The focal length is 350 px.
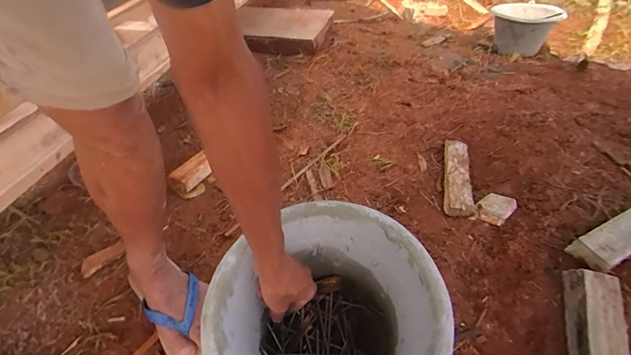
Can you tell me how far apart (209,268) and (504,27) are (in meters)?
1.400

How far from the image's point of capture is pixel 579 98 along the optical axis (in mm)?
912

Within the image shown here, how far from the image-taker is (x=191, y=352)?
0.538 m

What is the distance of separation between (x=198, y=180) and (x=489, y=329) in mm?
704

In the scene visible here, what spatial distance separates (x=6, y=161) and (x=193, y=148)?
1.755 feet

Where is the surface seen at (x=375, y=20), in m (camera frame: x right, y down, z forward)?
(0.296, -0.775, 1.706)

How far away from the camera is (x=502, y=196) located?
0.726 meters

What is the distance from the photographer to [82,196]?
2.790ft

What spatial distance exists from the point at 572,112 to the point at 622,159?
19.2cm

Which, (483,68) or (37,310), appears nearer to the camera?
(37,310)

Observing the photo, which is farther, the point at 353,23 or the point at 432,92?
the point at 353,23

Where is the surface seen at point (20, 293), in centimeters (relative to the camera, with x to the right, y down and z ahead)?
(-56.0, 22.0, 65.6)

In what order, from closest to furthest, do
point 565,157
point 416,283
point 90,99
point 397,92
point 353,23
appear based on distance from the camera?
point 90,99
point 416,283
point 565,157
point 397,92
point 353,23

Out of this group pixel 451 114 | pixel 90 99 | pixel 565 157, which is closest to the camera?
pixel 90 99

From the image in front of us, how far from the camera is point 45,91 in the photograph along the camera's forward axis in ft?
0.964

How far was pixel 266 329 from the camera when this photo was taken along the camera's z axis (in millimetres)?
525

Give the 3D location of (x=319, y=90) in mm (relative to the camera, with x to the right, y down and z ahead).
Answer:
(12, -288, 1149)

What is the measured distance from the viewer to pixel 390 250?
0.479 meters

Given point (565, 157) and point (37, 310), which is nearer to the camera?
point (37, 310)

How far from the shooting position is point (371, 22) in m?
1.708

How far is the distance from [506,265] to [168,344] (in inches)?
22.84

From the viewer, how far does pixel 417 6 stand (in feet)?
5.849

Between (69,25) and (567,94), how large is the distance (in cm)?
109.7
